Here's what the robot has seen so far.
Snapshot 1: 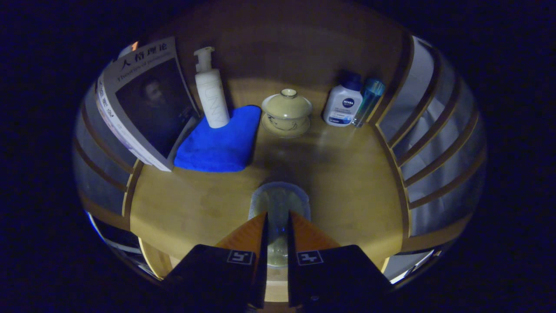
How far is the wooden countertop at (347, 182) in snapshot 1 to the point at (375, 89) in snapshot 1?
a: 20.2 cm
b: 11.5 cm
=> a
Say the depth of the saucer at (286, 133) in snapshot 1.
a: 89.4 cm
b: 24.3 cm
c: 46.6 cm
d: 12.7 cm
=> b
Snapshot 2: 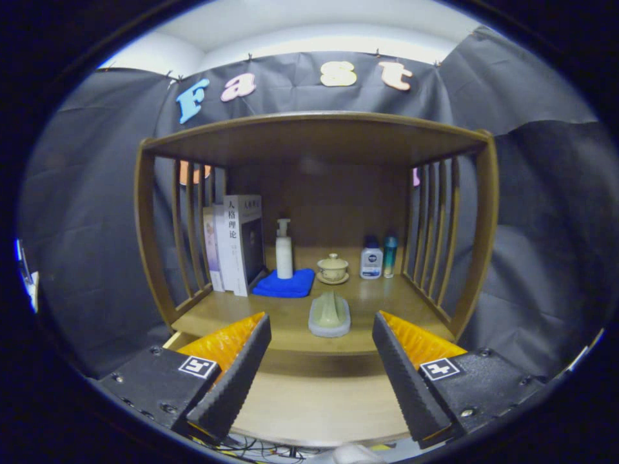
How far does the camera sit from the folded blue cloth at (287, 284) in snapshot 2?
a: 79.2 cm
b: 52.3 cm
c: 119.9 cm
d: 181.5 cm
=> b
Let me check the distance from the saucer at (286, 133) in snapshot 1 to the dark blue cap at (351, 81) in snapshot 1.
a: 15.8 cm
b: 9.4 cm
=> a
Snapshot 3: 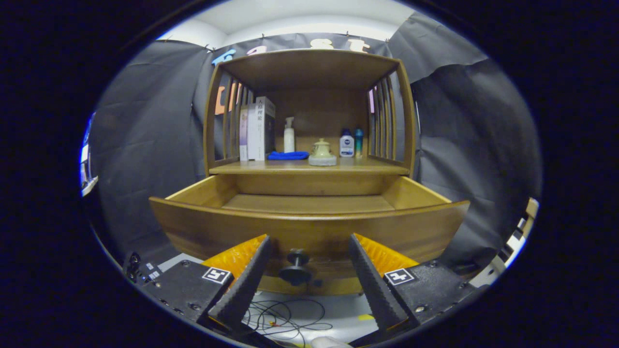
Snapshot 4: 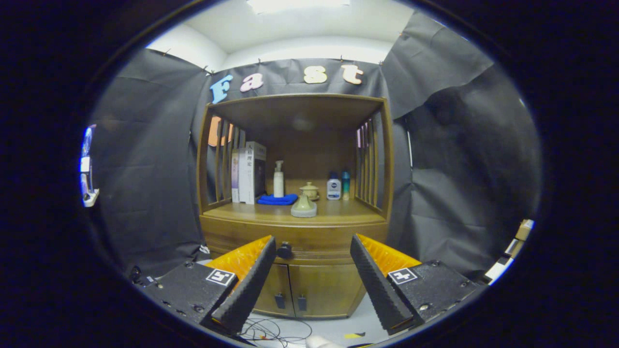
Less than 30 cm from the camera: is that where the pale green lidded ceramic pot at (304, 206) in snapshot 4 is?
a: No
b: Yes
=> a
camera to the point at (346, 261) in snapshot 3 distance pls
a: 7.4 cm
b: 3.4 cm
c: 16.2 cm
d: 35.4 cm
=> c
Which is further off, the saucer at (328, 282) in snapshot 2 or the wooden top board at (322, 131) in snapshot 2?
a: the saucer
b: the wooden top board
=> a
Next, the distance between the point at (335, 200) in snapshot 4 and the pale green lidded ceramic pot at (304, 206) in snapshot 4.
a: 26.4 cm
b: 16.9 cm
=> a
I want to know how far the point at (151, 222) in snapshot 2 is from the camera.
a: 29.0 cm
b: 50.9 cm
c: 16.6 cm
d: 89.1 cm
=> a
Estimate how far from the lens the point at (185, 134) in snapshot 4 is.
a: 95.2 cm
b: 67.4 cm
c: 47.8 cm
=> a
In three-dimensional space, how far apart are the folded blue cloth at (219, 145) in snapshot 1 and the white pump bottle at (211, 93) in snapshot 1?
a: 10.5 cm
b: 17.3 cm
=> a
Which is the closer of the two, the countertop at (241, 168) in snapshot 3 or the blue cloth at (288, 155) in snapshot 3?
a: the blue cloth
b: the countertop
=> b
